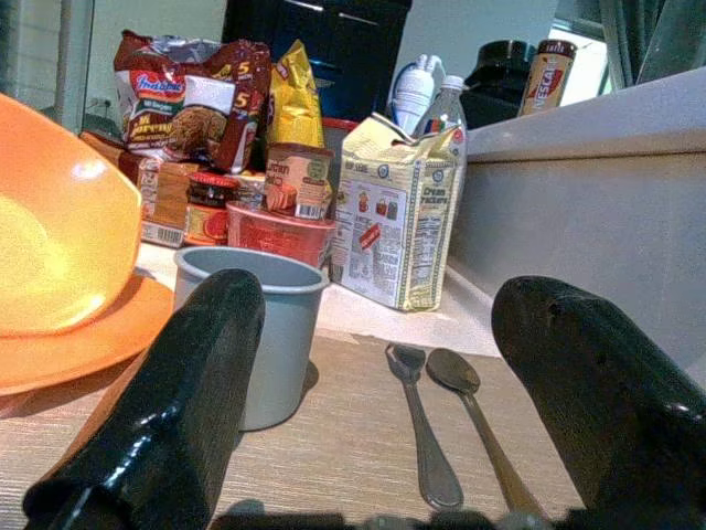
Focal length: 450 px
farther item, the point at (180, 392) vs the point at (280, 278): The point at (280, 278)
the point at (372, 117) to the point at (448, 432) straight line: 42.4 centimetres
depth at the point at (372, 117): 57.7 centimetres
